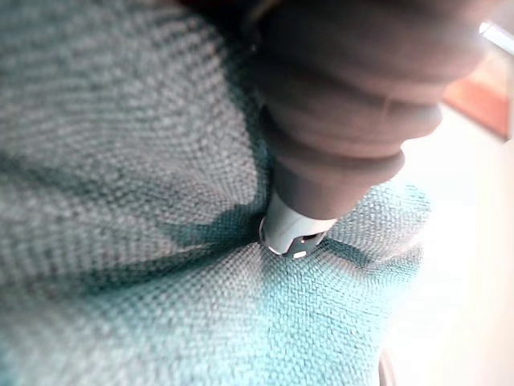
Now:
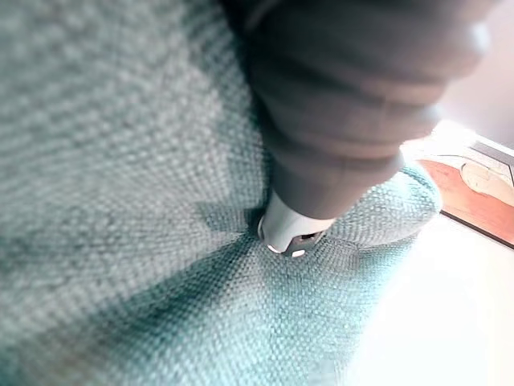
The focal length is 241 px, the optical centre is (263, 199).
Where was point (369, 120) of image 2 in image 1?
moved
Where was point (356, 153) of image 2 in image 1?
moved
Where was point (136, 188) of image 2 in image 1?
moved
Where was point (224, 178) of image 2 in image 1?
moved
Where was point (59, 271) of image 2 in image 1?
moved
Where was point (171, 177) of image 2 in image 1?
moved
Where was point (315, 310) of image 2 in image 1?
moved
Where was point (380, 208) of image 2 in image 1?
moved
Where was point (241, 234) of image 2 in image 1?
moved
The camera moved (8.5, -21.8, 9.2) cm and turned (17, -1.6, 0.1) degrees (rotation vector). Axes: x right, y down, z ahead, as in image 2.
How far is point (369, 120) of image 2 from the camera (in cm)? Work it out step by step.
Match in image 1: it moved, so can't triangulate
Depth by eye ≈ 5.7 cm
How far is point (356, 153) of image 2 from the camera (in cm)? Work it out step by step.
Match in image 1: it moved, so can't triangulate
Depth by eye ≈ 6.3 cm
